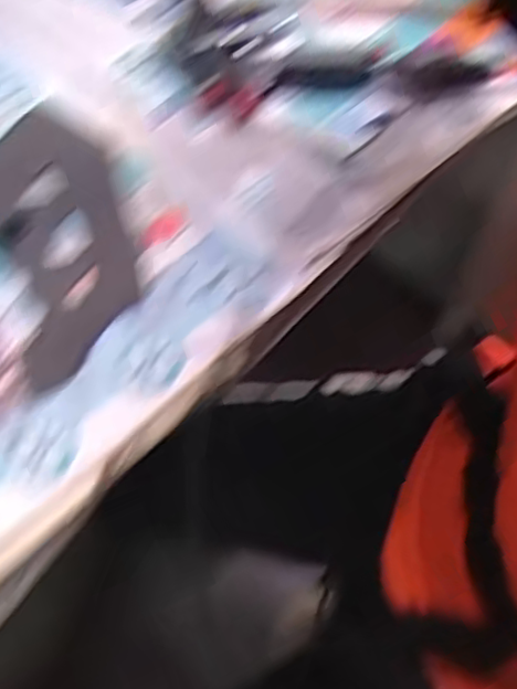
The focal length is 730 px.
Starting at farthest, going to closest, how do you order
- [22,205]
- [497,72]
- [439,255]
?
[439,255] → [497,72] → [22,205]

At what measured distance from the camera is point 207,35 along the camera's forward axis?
561 millimetres

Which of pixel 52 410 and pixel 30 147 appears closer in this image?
pixel 52 410

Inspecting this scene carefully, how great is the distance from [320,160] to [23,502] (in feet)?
1.016

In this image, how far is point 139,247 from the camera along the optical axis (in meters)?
0.491

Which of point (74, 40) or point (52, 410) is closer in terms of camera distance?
point (52, 410)

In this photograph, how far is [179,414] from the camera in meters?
0.438

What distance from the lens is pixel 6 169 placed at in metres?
0.502

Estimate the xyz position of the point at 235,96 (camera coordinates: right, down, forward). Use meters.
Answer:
(-0.017, -0.185, 0.546)

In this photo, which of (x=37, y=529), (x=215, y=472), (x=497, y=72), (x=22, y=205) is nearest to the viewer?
(x=37, y=529)

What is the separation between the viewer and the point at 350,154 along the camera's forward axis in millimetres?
532

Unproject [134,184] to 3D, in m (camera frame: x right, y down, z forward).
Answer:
(-0.088, -0.113, 0.516)

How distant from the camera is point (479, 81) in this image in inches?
22.32

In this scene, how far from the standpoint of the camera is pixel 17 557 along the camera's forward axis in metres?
0.389

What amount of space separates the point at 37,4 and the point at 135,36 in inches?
3.80

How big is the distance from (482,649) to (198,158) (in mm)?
382

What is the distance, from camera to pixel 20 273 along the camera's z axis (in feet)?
1.549

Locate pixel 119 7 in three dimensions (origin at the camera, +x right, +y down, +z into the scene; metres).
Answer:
(-0.115, -0.279, 0.601)

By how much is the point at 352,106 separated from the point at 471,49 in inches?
4.31

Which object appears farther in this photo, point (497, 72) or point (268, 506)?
point (268, 506)

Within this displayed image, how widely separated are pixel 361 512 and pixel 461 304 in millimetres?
672

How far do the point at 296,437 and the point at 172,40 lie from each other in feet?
1.133

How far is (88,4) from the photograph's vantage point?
0.604m
